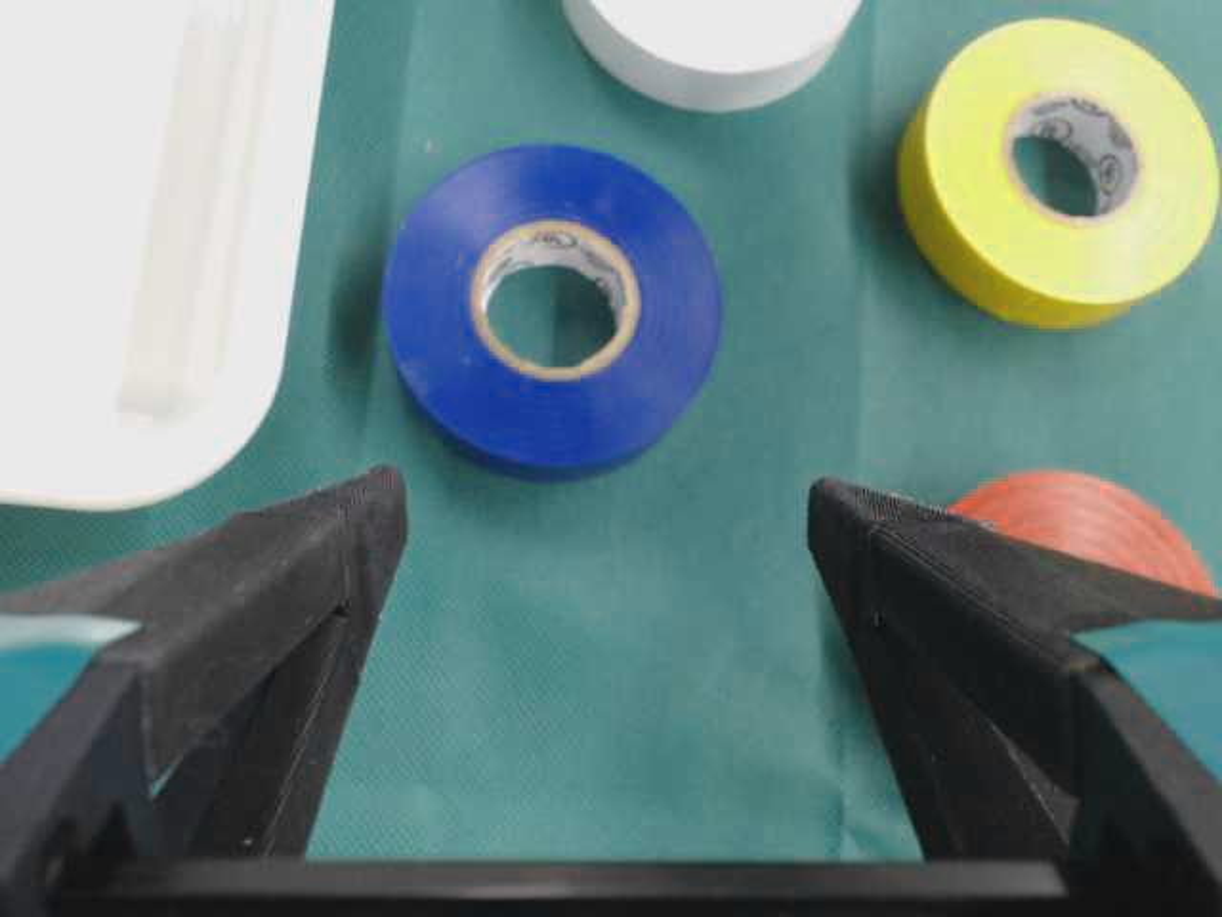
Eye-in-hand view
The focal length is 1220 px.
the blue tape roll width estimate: 7 centimetres
